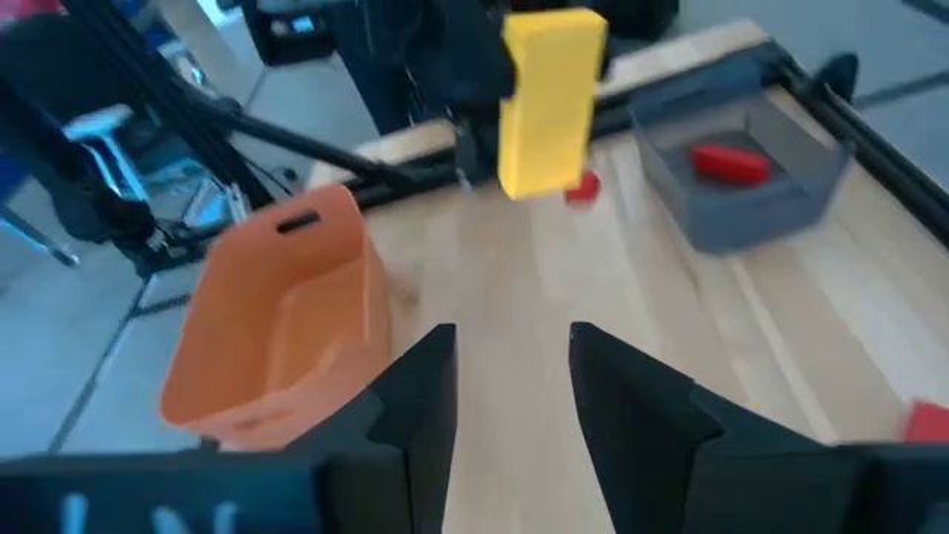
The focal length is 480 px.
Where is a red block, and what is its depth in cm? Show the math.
Pixel: (728, 160)
Opposite edges: (690, 160), (769, 172)
Apparent size = √((769 − 690)² + (172 − 160)²) = 80 px
True size ≈ 7.7 cm
Depth = focal length × true size ÷ apparent size = 480 × 7.7 ÷ 80 = 46.2 cm
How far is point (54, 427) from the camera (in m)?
1.775
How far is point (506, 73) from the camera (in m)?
0.161
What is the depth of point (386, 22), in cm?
18.5
